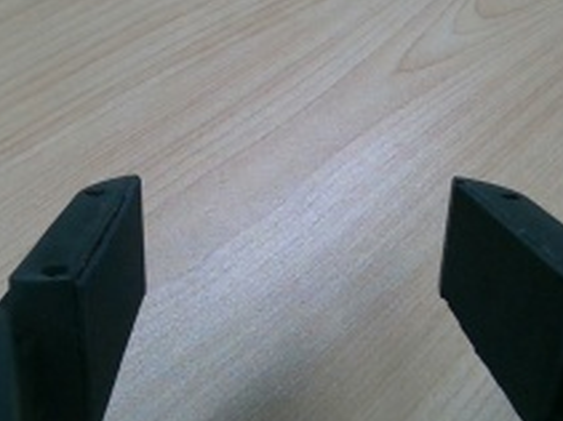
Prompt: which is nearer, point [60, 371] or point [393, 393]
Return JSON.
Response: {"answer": "point [60, 371]"}

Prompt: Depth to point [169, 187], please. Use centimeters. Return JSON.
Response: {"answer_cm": 16.1}

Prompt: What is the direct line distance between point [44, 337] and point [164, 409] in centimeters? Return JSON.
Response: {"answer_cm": 6.3}

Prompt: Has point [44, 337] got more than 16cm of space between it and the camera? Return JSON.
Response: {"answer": false}

